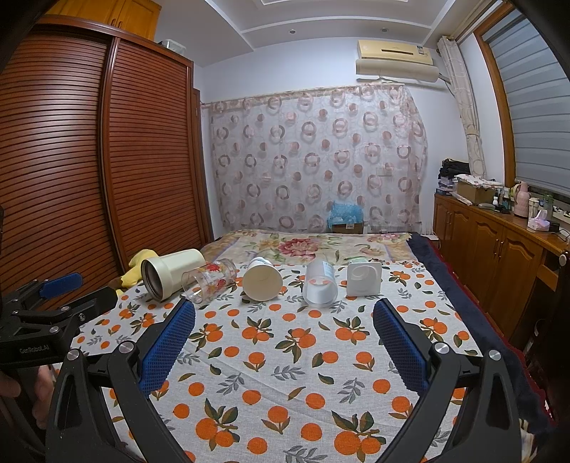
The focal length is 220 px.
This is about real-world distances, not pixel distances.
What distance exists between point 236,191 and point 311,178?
0.855m

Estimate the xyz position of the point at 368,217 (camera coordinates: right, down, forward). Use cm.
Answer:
(87.3, -23.1, 213.8)

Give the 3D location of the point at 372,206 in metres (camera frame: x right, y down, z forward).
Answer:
(0.904, -0.348, 2.094)

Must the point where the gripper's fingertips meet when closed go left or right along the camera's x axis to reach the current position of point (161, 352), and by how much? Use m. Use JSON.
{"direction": "left", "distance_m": 0.054}

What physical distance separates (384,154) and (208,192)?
1968 millimetres

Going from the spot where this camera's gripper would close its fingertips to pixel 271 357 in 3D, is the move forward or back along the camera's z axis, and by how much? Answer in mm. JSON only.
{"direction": "forward", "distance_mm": 126}

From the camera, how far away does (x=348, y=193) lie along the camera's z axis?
84.02 inches

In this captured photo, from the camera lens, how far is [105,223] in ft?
2.496

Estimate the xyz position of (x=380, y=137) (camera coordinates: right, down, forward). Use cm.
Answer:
(96.3, -102.0, 186.0)

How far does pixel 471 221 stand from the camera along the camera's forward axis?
47.79 inches

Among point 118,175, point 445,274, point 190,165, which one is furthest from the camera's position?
point 190,165

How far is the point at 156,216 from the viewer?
1.069 m

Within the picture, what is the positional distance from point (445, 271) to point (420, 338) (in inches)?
43.59

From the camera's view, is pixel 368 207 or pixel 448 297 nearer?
pixel 448 297

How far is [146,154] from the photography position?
0.948 m

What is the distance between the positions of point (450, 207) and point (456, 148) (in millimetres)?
747

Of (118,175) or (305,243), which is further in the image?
(305,243)

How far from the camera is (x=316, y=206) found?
225.3cm

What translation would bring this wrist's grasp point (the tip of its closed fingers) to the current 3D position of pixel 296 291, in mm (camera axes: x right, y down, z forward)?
(23, 61, 283)

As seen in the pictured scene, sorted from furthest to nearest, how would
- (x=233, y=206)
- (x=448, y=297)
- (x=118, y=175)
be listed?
(x=233, y=206) > (x=118, y=175) > (x=448, y=297)

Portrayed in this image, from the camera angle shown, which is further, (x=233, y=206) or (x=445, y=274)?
(x=233, y=206)

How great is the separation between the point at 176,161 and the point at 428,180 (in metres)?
2.279

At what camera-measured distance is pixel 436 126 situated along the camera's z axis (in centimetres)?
164.7

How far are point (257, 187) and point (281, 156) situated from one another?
1.413 feet

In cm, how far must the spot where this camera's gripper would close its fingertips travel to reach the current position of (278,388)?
15.2

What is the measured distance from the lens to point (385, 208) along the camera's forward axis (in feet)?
6.745

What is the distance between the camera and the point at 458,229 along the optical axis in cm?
142.2
